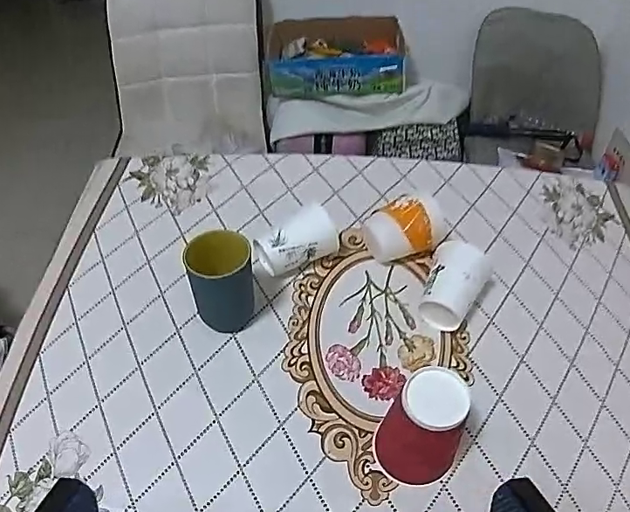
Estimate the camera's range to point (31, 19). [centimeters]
Roughly 323.1 cm
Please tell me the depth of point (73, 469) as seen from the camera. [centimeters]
Roughly 45.1 cm
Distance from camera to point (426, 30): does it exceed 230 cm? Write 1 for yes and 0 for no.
0
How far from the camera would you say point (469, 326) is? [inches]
Roughly 23.3 in
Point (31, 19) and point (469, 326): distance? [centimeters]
Roughly 390.8 cm
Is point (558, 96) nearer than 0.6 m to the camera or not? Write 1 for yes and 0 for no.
0
